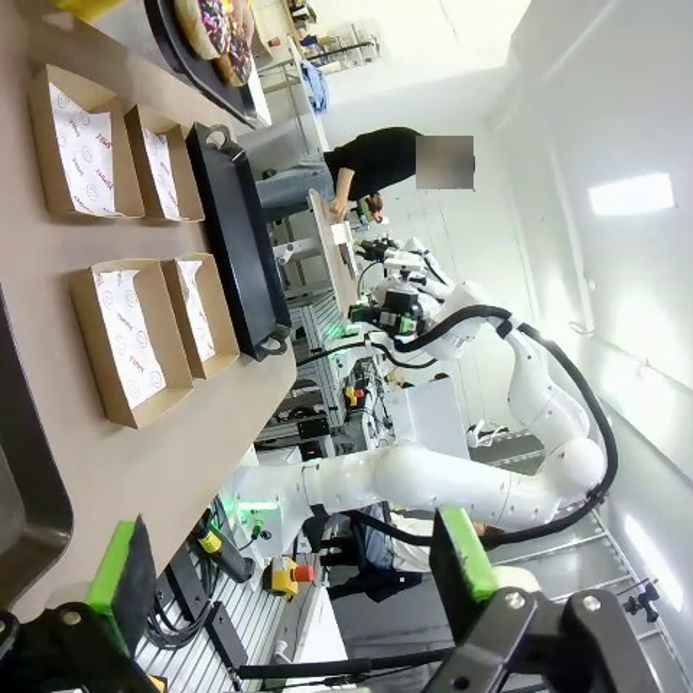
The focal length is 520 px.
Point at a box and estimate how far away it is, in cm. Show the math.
Pixel: (150, 288)
Edge pixels: (111, 261), (154, 419)
Size in pixels = √((154 - 111)² + (419 - 261)²) = 164 px
True size ≈ 15.6 cm
Depth = focal length × true size / size in pixels = 520 × 15.6 / 164 = 49.5 cm
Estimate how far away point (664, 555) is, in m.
2.78
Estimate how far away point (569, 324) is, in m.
3.95
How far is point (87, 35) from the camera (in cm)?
50.0
